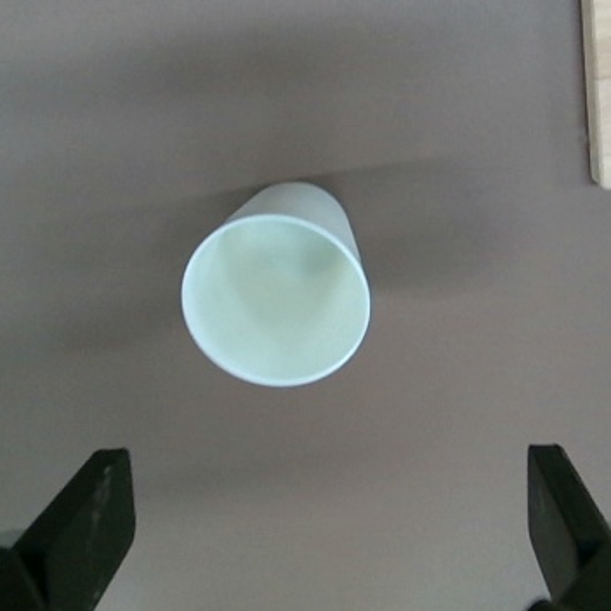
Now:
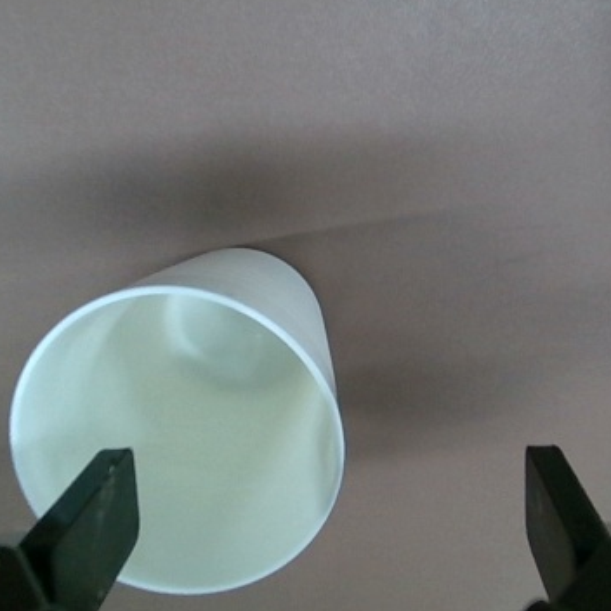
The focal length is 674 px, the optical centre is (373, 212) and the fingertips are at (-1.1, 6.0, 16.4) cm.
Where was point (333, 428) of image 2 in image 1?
[362, 292]
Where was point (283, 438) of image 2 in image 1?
[329, 300]
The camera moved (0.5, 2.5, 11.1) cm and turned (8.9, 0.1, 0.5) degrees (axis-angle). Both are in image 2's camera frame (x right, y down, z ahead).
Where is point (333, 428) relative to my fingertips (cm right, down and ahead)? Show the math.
Match in image 1: (362, 292)
Lens distortion: small
With the camera's turn undone = (362, 292) rotated by (-8.9, -0.1, -0.5) degrees = (362, 401)
Disparity in x = 362 - 333 = 29 px
Pixels from centre = 362 - 373 = -11 px
Depth = (focal length × move right - pixels from centre × move ahead) / disparity = (674 × 0.5 - (-11) × 11.1) / 29 = (337 - (-122.1)) / 29 = 459.1 / 29 = 15.8 cm
Right of the camera = (x - centre x) × depth / focal length = (333 - 373) × 15.8 / 674 = -0.9 cm
Down from the camera = (y - centre y) × depth / focal length = (428 - 212) × 15.8 / 674 = 5.1 cm
From the fingertips = (right, down, depth) - fingertips = (-0.9, 5.1, 15.8) - (-1.1, 6.0, 16.4) = (0.2, -0.9, -0.6) cm
Between the fingers? yes
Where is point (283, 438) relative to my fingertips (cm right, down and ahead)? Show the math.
Match in image 1: (329, 300)
Lens distortion: small
With the camera's turn undone = (329, 300) rotated by (-8.9, -0.1, -0.5) degrees = (328, 410)
Disparity in x = 328 - 283 = 45 px
Pixels from centre = 328 - 373 = -45 px
Depth = (focal length × move right - pixels from centre × move ahead) / disparity = (674 × 0.5 - (-45) × 11.1) / 45 = (337 - (-499.5)) / 45 = 836.5 / 45 = 18.6 cm
Right of the camera = (x - centre x) × depth / focal length = (283 - 373) × 18.6 / 674 = -2.5 cm
Down from the camera = (y - centre y) × depth / focal length = (438 - 212) × 18.6 / 674 = 6.2 cm
From the fingertips = (right, down, depth) - fingertips = (-2.5, 6.2, 18.6) - (-1.1, 6.0, 16.4) = (-1.4, 0.2, 2.2) cm
Between the fingers? no
